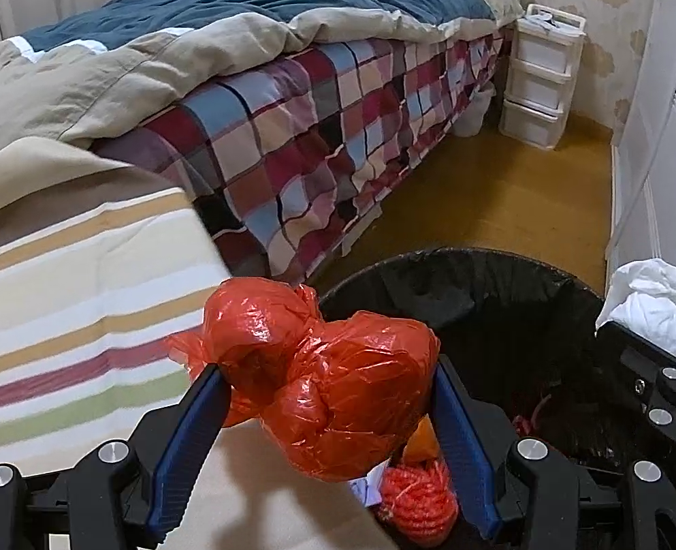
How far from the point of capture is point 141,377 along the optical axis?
6.22 inches

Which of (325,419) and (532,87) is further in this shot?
(532,87)

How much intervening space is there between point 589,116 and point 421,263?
76.33 inches

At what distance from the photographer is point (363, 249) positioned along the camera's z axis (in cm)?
116.6

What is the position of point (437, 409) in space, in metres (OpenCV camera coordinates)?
(0.026, 0.035, 0.103)

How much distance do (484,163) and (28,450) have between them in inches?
63.24

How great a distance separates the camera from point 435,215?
4.168ft

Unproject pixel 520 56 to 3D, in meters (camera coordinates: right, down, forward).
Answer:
(0.745, -0.869, 1.405)

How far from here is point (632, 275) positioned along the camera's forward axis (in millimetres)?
139

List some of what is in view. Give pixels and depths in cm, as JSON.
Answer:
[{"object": "round black-lined trash bin", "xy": [491, 285], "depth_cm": 31.9}, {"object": "crumpled red plastic bag", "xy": [327, 387], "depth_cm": 9.7}, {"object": "striped-cloth table", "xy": [48, 298], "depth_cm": 18.8}, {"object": "wooden floor", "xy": [511, 196], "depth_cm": 134.4}]

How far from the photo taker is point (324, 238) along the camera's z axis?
0.722 m

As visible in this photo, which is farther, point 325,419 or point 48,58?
point 48,58

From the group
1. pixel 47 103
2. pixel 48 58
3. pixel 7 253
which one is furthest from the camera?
pixel 48 58

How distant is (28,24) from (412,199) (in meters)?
1.867

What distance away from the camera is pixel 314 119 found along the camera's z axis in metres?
0.592

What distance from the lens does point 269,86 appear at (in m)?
0.495

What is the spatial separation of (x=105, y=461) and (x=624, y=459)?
0.308m

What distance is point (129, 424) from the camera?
14.2cm
